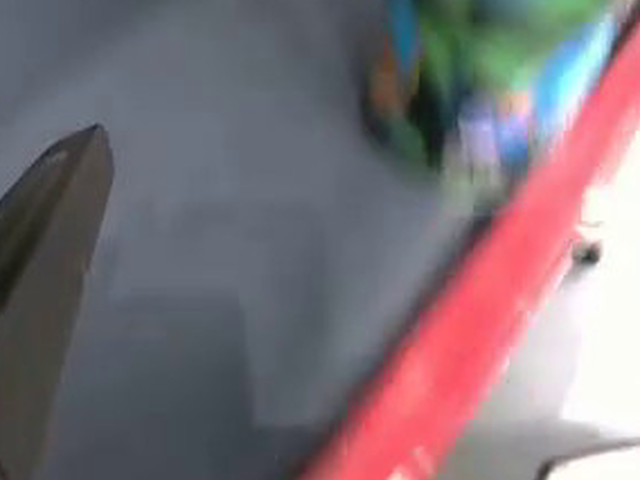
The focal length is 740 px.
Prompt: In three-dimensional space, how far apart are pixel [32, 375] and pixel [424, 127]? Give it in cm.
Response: About 14.5 cm apart.

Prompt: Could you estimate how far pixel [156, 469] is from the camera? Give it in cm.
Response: Maybe 19.9 cm.

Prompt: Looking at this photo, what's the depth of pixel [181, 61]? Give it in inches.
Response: Depth: 10.4 in.

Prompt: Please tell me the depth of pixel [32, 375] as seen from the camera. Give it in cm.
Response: Around 10.1 cm.

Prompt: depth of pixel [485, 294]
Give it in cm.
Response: Maybe 23.1 cm.

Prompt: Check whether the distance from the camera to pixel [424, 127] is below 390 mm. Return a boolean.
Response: true

